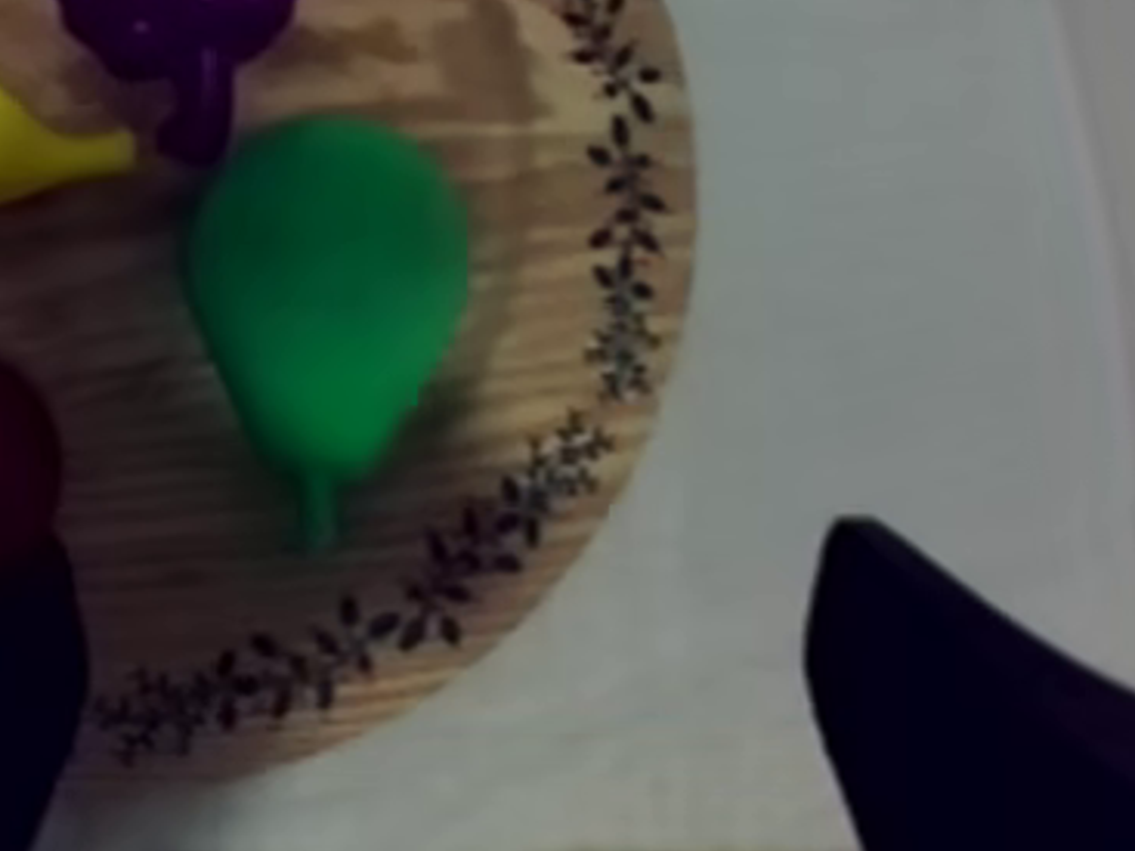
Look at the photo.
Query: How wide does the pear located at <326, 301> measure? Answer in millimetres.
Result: About 60mm.
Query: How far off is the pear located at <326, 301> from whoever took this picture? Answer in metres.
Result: Roughly 0.242m.
